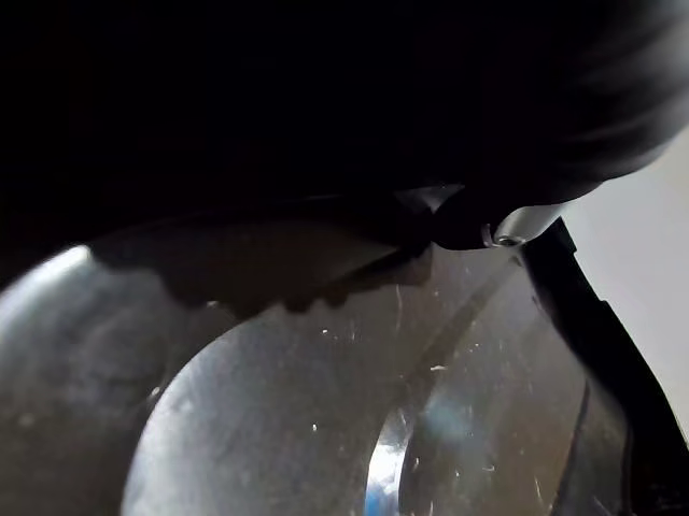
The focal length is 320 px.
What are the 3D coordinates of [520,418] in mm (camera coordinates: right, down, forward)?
(73, 65, 139)

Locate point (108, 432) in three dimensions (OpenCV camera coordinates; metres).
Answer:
(-0.054, 0.036, 0.072)

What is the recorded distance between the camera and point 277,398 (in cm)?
9.0

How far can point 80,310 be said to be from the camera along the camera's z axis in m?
0.077

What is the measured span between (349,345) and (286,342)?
2.2cm

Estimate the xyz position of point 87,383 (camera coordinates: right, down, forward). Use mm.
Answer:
(-59, 26, 73)

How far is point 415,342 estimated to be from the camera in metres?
0.122

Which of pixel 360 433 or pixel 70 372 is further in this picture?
pixel 360 433

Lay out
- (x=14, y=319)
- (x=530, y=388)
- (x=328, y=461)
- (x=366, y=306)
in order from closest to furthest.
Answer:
(x=14, y=319) < (x=328, y=461) < (x=366, y=306) < (x=530, y=388)

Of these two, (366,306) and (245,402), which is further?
(366,306)

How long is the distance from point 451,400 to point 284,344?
68 millimetres

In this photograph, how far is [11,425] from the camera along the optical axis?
0.063m

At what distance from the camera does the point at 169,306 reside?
8.7 centimetres

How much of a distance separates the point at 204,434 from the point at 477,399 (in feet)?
0.328

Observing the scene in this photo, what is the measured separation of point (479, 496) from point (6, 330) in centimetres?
14.9

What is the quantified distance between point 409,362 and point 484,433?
0.043 meters

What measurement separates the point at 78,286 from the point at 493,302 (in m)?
0.153

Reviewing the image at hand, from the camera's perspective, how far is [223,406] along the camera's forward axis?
0.271 feet

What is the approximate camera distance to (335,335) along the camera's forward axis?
0.347 ft

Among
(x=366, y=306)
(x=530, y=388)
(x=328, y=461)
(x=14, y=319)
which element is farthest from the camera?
(x=530, y=388)

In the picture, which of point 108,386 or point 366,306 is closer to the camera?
point 108,386

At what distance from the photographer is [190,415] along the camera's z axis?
0.079 metres

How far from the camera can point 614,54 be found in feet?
0.156
